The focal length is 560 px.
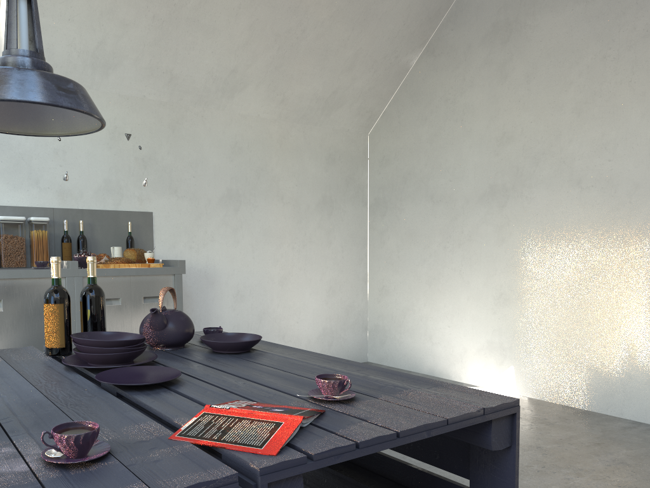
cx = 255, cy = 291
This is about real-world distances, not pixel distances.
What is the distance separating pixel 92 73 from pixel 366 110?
267 centimetres

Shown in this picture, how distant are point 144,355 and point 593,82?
3830 mm

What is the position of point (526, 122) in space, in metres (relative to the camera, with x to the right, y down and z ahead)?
(2.12, -1.31, 4.32)

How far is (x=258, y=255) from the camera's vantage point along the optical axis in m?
5.03

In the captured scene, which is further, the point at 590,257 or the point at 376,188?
the point at 376,188

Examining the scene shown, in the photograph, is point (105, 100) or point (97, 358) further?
point (105, 100)

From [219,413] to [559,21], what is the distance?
435cm

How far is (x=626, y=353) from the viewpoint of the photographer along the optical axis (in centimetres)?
382

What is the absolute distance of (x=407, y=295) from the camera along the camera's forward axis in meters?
5.39

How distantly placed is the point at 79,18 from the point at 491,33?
3.22 m

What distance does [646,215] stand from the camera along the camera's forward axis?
3.68 meters

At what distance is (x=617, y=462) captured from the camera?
3049 millimetres

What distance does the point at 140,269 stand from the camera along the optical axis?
3.81 meters

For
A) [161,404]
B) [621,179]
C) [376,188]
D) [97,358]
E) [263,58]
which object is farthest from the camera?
[376,188]

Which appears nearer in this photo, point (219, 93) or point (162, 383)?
point (162, 383)

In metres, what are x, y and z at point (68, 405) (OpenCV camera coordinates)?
(-0.45, 0.27, 1.31)

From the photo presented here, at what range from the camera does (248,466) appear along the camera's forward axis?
0.95 meters

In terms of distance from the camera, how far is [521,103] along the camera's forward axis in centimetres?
435

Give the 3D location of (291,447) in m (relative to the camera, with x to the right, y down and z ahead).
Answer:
(0.06, 0.29, 1.05)

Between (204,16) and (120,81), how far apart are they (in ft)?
2.56

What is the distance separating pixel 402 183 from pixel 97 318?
4077 millimetres

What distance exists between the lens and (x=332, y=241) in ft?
18.1

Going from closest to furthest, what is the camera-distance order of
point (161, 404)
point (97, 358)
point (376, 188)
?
point (161, 404) → point (97, 358) → point (376, 188)
